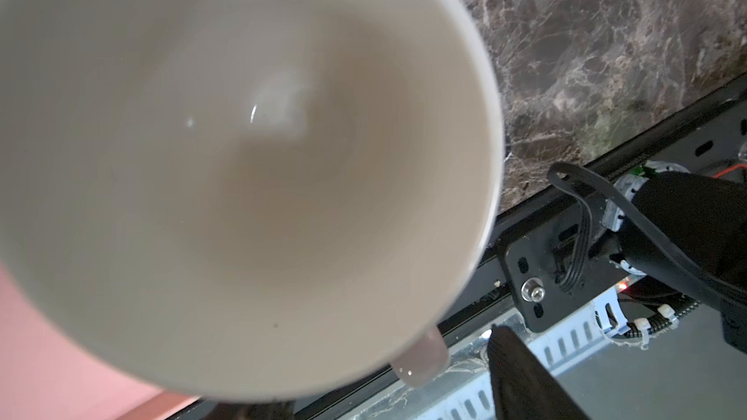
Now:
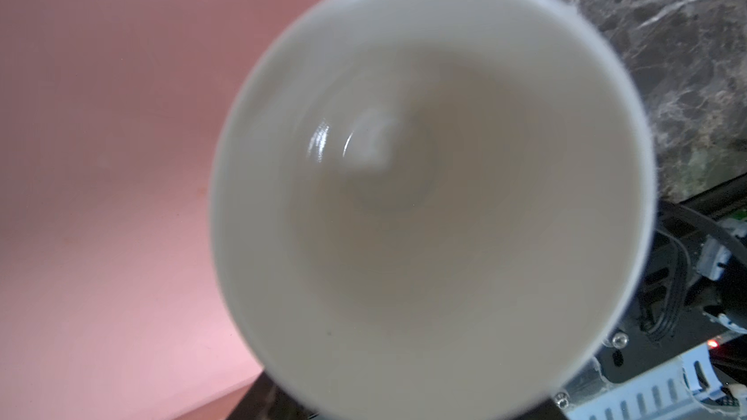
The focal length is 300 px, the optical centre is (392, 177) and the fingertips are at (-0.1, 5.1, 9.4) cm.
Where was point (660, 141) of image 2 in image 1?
[568, 106]
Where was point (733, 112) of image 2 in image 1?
[631, 76]
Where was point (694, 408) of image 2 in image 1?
[606, 344]
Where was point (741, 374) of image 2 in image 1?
[647, 308]
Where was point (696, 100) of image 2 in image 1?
[599, 65]
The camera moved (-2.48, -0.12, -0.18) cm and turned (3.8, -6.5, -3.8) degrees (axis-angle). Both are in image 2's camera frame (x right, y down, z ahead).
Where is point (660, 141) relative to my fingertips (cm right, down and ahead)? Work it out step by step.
In image 1: (568, 106)
Lens distortion: small
Without the rotation = (568, 106) rotated by (-3.8, 6.5, 3.8) degrees = (619, 136)
Shift in x = 619 - 660 = -41 px
Pixels from centre = 619 - 392 = 227 px
Depth = (focal length × move right - pixels from centre × move ahead) / shift = (300 × (-2.48) - 227 × (-0.18)) / (-41) = (-744 - (-40.86)) / (-41) = -703.14 / (-41) = 17.1 cm
Right of the camera ≈ 15.3 cm
Down from the camera ≈ -1.9 cm
From the fingertips = (right, down, depth) - fingertips = (15.3, -1.9, 17.1) - (-0.1, 5.1, 9.4) = (15.4, -7.0, 7.7) cm
Between the fingers? no
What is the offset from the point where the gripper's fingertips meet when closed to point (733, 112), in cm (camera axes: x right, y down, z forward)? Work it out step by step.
In image 1: (631, 76)
Lens distortion: small
Without the rotation = (631, 76) rotated by (-3.8, 6.5, 3.8) degrees = (693, 107)
Shift in x = 693 - 733 = -40 px
Pixels from centre = 693 - 392 = 301 px
Depth = (focal length × move right - pixels from centre × move ahead) / shift = (300 × (-2.48) - 301 × (-0.18)) / (-40) = (-744 - (-54.18)) / (-40) = -689.82 / (-40) = 17.2 cm
Right of the camera ≈ 19.7 cm
Down from the camera ≈ -3.5 cm
From the fingertips = (right, down, depth) - fingertips = (19.7, -3.5, 17.2) - (-0.1, 5.1, 9.4) = (19.8, -8.6, 7.8) cm
Between the fingers? no
